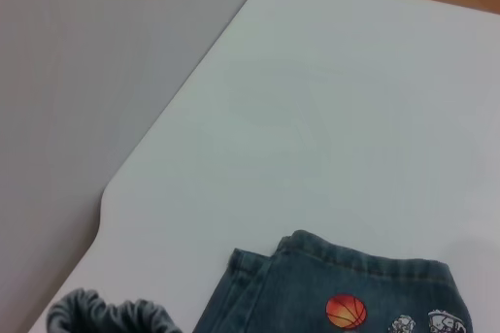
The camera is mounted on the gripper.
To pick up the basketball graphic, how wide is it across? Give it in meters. 0.03
